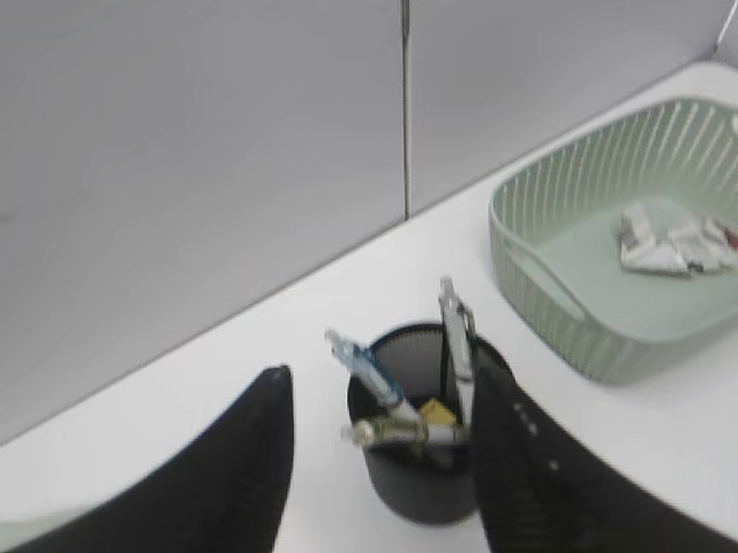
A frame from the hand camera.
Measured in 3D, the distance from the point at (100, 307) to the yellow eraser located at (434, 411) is 8.2 inches.
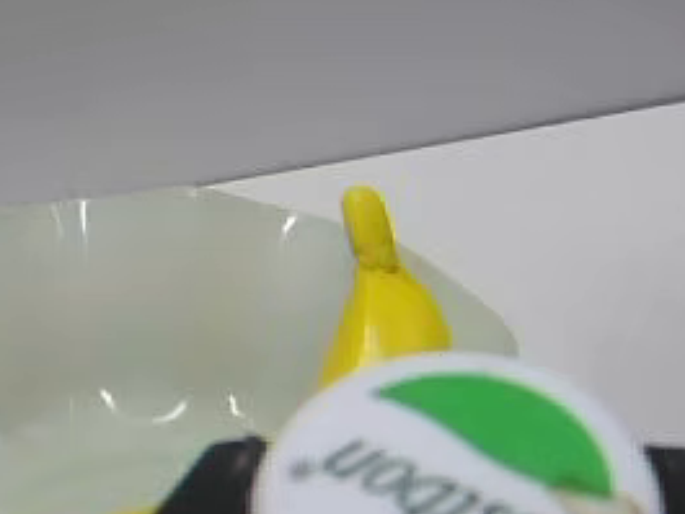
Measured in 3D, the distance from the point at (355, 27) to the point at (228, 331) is 6.0 inches.
